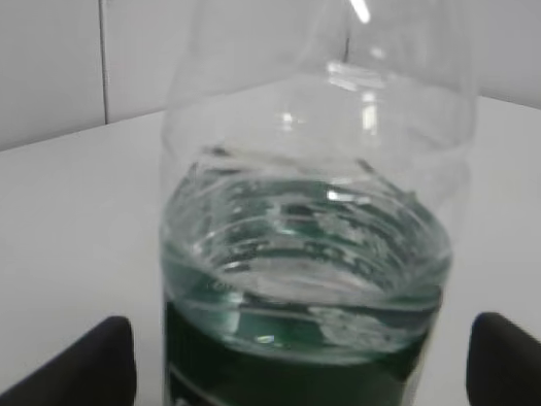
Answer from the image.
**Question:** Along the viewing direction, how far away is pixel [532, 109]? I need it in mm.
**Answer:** The camera is 546 millimetres from pixel [532, 109].

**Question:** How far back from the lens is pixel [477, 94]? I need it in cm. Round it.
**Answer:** About 59 centimetres from the camera.

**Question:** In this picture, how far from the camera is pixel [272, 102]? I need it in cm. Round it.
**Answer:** Maybe 48 centimetres.

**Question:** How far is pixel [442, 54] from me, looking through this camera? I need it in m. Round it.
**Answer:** Roughly 0.62 metres from the viewpoint.

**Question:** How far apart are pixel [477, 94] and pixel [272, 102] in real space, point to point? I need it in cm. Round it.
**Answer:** Roughly 26 centimetres in a straight line.

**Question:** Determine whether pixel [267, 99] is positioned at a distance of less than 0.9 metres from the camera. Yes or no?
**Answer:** yes

